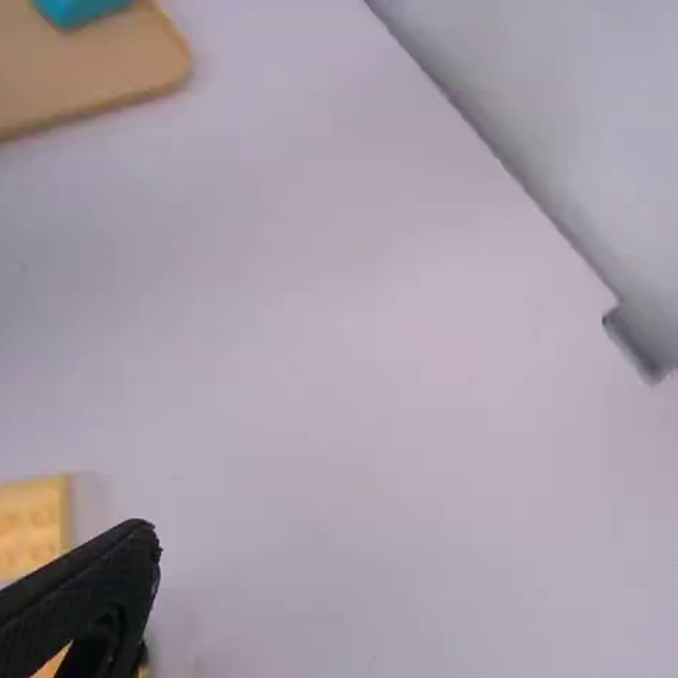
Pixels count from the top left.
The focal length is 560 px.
required TCP move to reach the tan tray at (110, 84): Left by 22.3 centimeters, up by 7.0 centimeters, forward by 35.8 centimeters.
